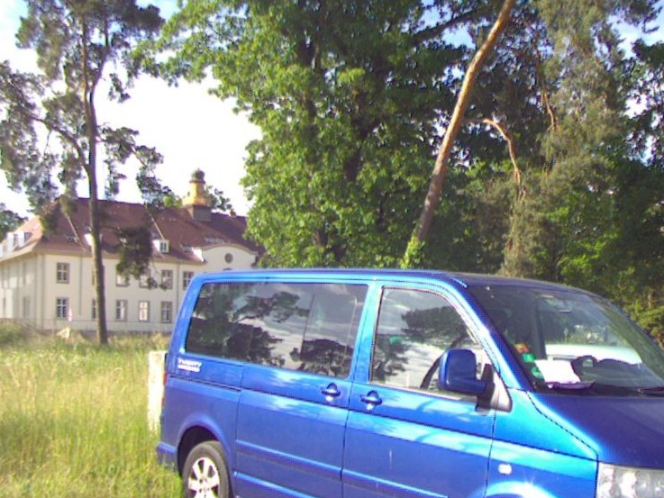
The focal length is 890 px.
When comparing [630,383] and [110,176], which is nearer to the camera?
[630,383]

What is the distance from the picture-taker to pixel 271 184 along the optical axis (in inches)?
1537

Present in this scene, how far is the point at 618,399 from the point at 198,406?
3417 mm

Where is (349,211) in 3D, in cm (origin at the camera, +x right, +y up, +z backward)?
(69, 142, -3604)

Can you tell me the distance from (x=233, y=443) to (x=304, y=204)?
1310 inches

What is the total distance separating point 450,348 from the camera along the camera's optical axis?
504 centimetres

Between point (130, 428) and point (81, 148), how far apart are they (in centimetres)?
4413

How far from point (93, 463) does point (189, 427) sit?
0.92m

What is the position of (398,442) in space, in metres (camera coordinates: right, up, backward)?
(0.38, -1.07, -5.04)

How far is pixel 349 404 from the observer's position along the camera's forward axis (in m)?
5.38

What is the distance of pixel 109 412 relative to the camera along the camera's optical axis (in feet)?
26.8

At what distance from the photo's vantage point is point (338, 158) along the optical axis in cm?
3652

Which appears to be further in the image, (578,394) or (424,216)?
(424,216)

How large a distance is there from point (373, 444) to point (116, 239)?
4464 centimetres

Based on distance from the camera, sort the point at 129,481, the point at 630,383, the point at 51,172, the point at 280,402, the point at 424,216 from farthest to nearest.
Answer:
the point at 51,172, the point at 424,216, the point at 129,481, the point at 280,402, the point at 630,383

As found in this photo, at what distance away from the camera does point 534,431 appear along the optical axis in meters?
4.35

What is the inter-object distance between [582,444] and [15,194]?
47445mm

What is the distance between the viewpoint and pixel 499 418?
452cm

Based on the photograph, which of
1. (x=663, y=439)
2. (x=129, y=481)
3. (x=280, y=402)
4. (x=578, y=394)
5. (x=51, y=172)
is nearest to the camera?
(x=663, y=439)

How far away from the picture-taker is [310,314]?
6035mm

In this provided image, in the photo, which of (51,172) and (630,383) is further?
(51,172)

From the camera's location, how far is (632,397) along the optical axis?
14.7 feet

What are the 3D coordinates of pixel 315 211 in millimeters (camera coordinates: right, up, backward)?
(-713, 1536, -38751)
